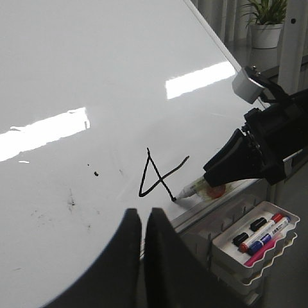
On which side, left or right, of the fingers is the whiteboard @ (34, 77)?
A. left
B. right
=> A
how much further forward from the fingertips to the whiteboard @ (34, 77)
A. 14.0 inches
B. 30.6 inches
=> A
